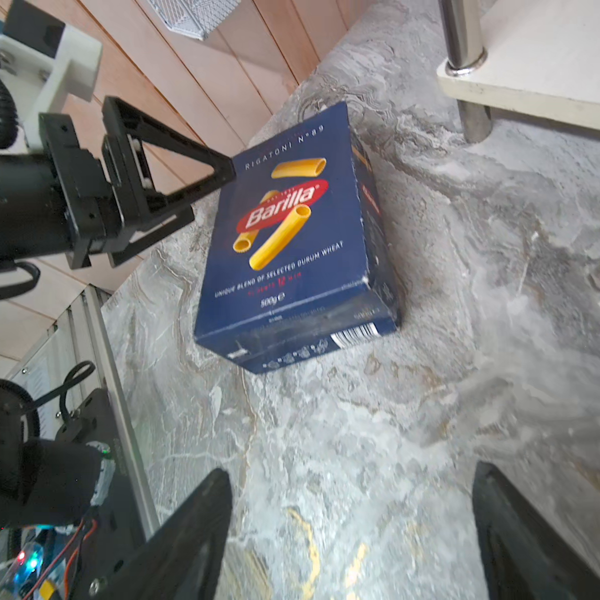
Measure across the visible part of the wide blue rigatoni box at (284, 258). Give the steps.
Actual size ≈ 20.6 cm
Edge pixels: (250, 148), (315, 357)
Size in the image = √((315 - 250)² + (357 - 148)²) = 219 px
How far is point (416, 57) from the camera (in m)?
0.406
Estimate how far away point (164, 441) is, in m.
0.309
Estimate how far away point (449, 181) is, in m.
0.297
